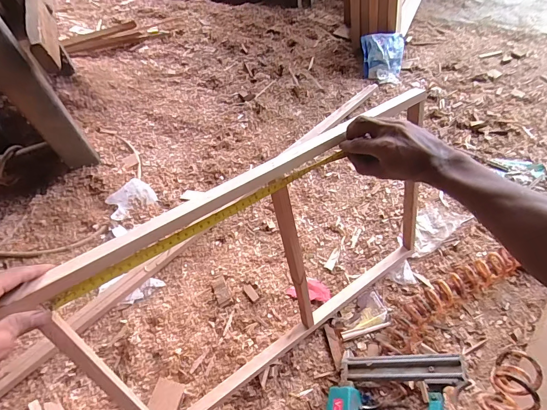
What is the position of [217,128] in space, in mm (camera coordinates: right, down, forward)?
(-173, -239, 1041)

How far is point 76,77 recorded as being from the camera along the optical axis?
102.2 cm

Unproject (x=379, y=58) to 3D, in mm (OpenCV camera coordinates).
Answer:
(386, -530, 1196)

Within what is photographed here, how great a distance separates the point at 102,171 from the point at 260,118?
49.0 centimetres

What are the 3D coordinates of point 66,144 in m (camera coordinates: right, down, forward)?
(-0.510, -0.150, 0.837)

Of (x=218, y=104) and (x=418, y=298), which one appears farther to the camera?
(x=218, y=104)

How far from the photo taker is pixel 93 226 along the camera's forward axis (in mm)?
824

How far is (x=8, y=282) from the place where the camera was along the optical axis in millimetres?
308

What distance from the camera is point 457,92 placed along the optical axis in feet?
3.719

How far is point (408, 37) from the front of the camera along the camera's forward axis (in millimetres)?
1379

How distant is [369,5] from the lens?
1187 millimetres

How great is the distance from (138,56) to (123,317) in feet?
3.346

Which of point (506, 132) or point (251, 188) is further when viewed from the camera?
point (506, 132)

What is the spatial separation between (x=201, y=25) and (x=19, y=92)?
900mm

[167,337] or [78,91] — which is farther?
[78,91]

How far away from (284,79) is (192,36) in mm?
472

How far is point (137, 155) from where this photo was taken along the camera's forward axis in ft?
3.159

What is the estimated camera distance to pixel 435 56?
129.0 cm

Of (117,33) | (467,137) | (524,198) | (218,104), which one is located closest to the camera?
(524,198)

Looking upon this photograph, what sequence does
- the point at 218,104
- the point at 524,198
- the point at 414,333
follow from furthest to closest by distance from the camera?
1. the point at 218,104
2. the point at 414,333
3. the point at 524,198

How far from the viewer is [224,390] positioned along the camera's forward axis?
58.5cm

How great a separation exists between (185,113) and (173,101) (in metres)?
0.078

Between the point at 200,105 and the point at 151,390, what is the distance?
837mm
